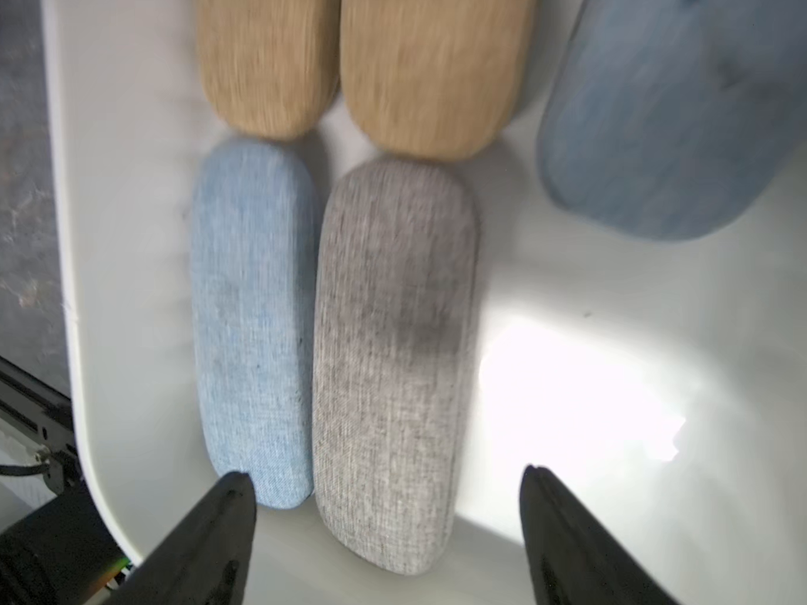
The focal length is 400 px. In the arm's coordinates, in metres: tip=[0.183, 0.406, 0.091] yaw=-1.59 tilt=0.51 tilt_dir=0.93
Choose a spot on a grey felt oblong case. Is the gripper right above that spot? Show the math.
Grey felt oblong case: at (392, 340)
Going straight down, the gripper lands at: (447, 397)
Error right in the picture ≈ -0.020 m
Error up in the picture ≈ 0.017 m
Picture right, in the arm's axes = (cos(yaw), sin(yaw)) = (cos(-1.59), sin(-1.59)) = (-0.019, -1.000)
Picture up, in the arm's axes = (-sin(yaw), cos(yaw)) = (1.000, -0.019)
Move = error right * picture right + error up * picture up = -0.020 * (-0.019, -1.000) + 0.017 * (1.000, -0.019) = (0.017, 0.020) m
Target = tip + move = (0.183, 0.406) + (0.017, 0.020) = (0.200, 0.426) m
Distance to move = sqrt(0.017^2 + 0.020^2) = 0.026 m
Lined up (within 0.02 m)? 0.026 >= 0.02, so no
